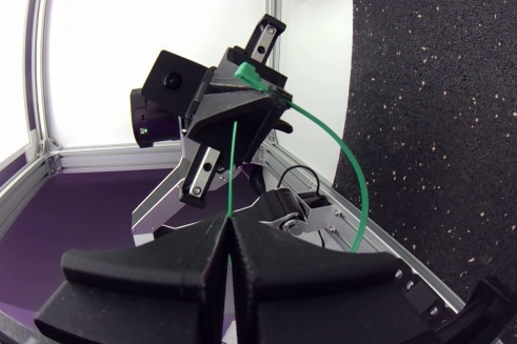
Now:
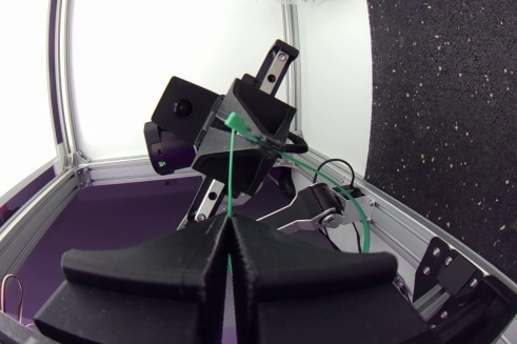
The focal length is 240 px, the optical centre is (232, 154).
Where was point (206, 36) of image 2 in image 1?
[184, 26]
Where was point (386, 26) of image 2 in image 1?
[370, 31]
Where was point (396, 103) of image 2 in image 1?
[372, 113]
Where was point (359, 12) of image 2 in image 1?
[343, 13]
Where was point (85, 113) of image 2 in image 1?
[59, 99]
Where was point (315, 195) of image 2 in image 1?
[278, 198]
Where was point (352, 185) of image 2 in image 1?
[318, 193]
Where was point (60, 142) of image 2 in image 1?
[33, 128]
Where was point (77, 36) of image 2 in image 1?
[55, 20]
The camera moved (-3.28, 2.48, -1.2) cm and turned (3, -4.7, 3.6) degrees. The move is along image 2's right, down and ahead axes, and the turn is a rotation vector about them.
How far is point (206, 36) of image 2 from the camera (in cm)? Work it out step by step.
In image 1: (184, 26)
Lens distortion: too large to triangulate
Depth by eye ≈ 67.7 cm
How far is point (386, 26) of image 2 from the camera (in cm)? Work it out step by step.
In image 1: (370, 31)
Lens distortion: too large to triangulate
Depth by eye ≈ 32.4 cm
